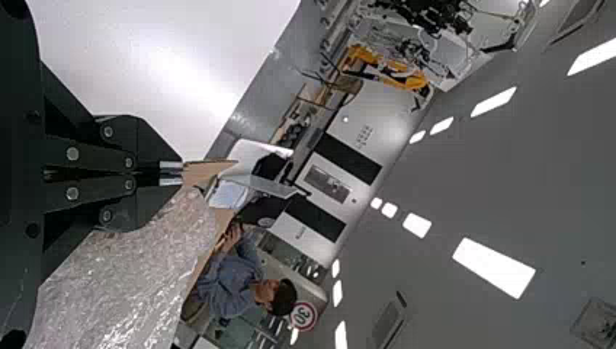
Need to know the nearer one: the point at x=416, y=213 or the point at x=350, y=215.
the point at x=416, y=213

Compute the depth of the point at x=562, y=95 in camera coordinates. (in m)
3.38m

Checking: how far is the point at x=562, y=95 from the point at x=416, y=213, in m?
2.92m

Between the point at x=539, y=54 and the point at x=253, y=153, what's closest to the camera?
the point at x=253, y=153

